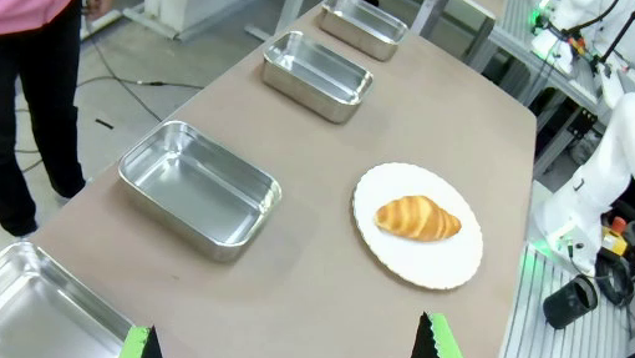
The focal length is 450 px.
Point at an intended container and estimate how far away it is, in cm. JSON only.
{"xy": [197, 183], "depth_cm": 59.4}
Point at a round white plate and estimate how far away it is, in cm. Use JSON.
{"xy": [422, 272], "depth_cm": 59.7}
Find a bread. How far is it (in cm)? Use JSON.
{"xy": [417, 217], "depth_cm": 61.1}
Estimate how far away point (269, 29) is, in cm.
246.5
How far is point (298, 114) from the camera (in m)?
0.742
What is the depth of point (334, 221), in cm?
62.7
